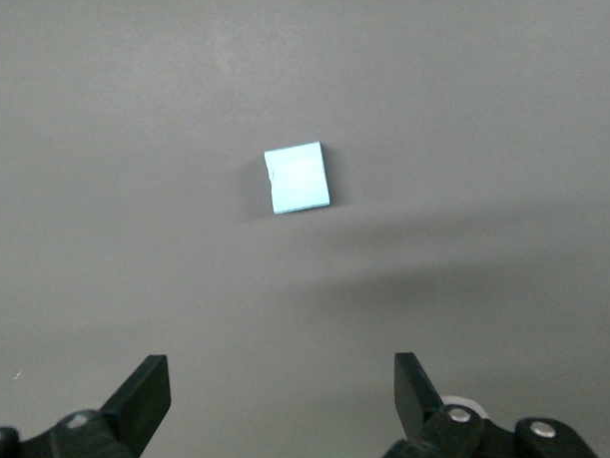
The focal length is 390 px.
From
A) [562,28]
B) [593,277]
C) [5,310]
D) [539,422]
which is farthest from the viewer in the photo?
[5,310]

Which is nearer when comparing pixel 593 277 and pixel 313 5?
pixel 313 5

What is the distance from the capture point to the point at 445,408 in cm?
11.0

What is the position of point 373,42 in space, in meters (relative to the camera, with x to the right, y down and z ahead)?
(0.075, -0.202, 0.418)

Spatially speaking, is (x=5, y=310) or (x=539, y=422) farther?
(x=5, y=310)

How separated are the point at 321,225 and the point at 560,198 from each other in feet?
0.925

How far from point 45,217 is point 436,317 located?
502mm

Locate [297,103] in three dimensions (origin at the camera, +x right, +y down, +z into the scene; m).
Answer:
(-0.009, -0.141, 0.435)

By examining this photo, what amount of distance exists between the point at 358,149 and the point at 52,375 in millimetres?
506

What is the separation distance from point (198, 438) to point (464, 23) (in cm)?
62.0

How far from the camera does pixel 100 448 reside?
3.64 inches

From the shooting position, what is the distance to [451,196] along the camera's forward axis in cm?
45.2

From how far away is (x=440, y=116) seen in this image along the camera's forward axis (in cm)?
43.3

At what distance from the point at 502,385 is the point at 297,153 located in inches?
16.08

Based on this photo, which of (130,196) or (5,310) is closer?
(130,196)

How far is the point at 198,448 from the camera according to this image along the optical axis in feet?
1.781

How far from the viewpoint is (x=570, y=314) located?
481 mm

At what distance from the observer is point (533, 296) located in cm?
47.7

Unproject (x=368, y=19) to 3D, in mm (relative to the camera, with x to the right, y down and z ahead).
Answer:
(68, -224, 413)

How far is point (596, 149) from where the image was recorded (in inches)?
17.15

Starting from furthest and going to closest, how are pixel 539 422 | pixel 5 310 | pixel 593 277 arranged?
pixel 5 310, pixel 593 277, pixel 539 422

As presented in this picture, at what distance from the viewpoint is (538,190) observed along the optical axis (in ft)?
1.469

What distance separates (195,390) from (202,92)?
38.4 cm
